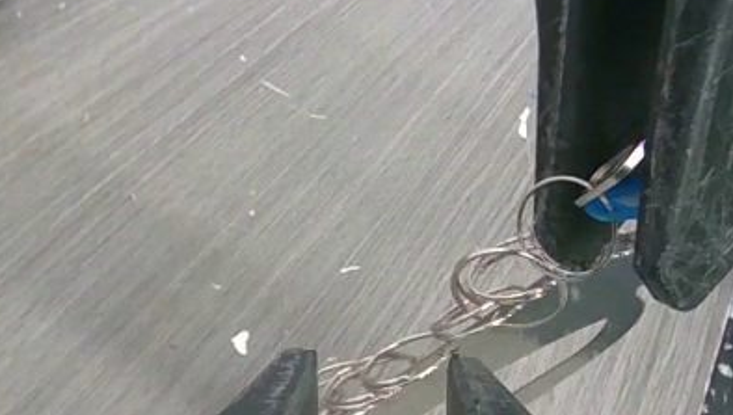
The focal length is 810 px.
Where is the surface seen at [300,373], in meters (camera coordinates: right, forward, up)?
(-0.010, 0.126, -0.026)

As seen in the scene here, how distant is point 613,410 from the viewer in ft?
1.176

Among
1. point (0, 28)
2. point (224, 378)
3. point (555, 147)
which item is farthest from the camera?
point (0, 28)

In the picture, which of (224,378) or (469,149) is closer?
(224,378)

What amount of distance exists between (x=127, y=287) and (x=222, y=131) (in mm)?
101

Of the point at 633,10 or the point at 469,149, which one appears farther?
the point at 469,149

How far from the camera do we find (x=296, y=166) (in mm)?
392

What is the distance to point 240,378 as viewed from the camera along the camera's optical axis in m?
0.310

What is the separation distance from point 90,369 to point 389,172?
18.0cm

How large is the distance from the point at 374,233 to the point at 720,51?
0.270 m

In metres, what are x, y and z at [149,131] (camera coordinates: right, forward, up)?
(-0.099, 0.376, 0.034)

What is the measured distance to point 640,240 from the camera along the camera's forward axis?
0.416 feet

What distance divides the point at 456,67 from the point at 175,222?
21.3 centimetres

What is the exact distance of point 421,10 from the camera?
51.4cm

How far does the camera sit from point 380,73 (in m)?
0.458

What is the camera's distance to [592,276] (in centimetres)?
41.0

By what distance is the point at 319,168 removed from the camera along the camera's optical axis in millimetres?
396

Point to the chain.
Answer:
(460, 315)
